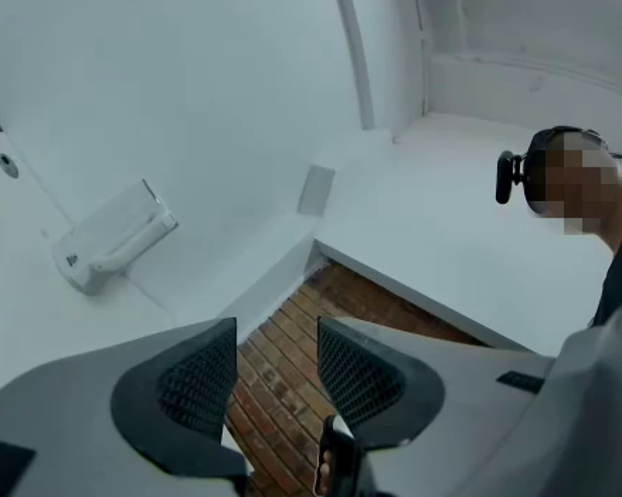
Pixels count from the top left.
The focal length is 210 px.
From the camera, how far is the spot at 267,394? 67.3 centimetres
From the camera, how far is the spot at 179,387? 6.6 centimetres
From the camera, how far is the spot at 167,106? 41.6 centimetres
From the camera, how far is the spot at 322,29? 63.4 centimetres
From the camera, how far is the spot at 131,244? 28.0 centimetres
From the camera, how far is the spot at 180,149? 49.9 centimetres
